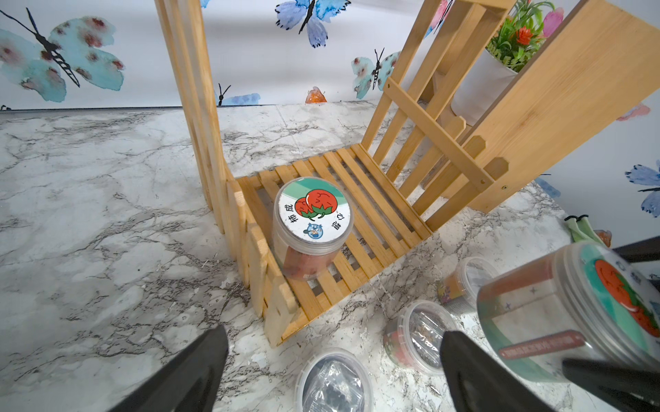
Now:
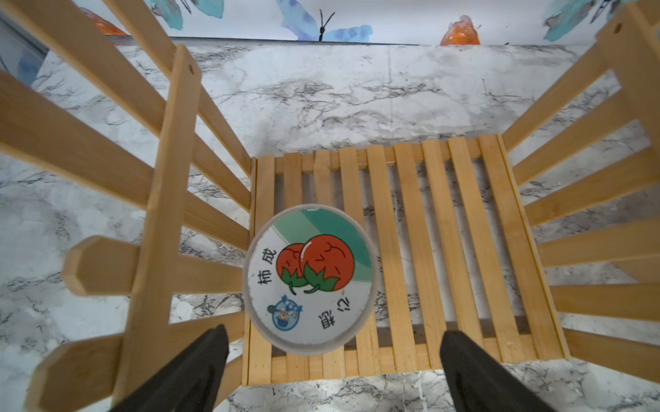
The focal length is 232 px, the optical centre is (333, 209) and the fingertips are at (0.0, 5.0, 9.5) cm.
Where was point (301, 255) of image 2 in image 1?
[307, 202]
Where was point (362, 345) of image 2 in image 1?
[345, 273]
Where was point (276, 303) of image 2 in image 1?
[307, 228]
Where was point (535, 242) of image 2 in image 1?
[397, 189]
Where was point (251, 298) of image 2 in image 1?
[291, 231]
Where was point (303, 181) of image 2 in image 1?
[258, 194]
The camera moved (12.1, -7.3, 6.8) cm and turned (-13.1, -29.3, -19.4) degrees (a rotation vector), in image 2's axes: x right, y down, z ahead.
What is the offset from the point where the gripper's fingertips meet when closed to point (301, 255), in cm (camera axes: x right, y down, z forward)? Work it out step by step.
In image 1: (307, 202)
Lens distortion: small
With the camera's turn undone = (307, 202) rotated by (13.1, 29.3, 19.4) degrees = (445, 157)
Shift in x = 445 − 301 = 144 px
Pixels from centre = 445 − 333 = 112 px
Depth = (focal length × move right − pixels from centre × move ahead) / shift = (232 × 12.1 − 112 × 6.8) / 144 = (2807.2 − 761.6) / 144 = 2045.6 / 144 = 14.2 cm
Right of the camera = (x − centre x) × depth / focal length = (301 − 333) × 14.2 / 232 = -2.0 cm
Down from the camera = (y − centre y) × depth / focal length = (255 − 209) × 14.2 / 232 = 2.8 cm
Offset = (right, down, depth) − fingertips = (-2.0, 2.8, 14.2) − (0.0, 5.0, 9.5) = (-2.0, -2.2, 4.7) cm
Would closing now pinch that exact spot? no
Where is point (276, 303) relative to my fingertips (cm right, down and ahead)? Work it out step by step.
In image 1: (307, 228)
Lens distortion: small
With the camera's turn undone = (307, 228) rotated by (13.1, 29.3, 19.4) degrees = (434, 185)
Shift in x = 434 − 276 = 158 px
Pixels from centre = 434 − 333 = 101 px
Depth = (focal length × move right − pixels from centre × move ahead) / shift = (232 × 12.1 − 101 × 6.8) / 158 = (2807.2 − 686.8) / 158 = 2120.4 / 158 = 13.4 cm
Right of the camera ≈ -3.3 cm
Down from the camera ≈ 5.1 cm
Offset = (right, down, depth) − fingertips = (-3.3, 5.1, 13.4) − (0.0, 5.0, 9.5) = (-3.3, 0.1, 3.9) cm
Would closing now pinch that exact spot? no
